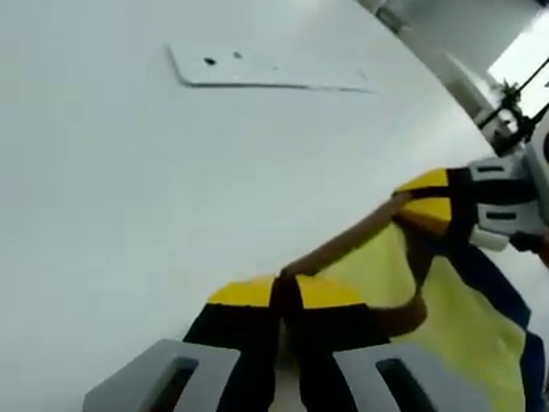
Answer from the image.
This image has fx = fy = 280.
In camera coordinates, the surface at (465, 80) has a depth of 156.2 centimetres.
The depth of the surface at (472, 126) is 56.2 centimetres.
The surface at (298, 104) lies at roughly 23.1 centimetres from the camera.
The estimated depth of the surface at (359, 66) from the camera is 35.4 centimetres.
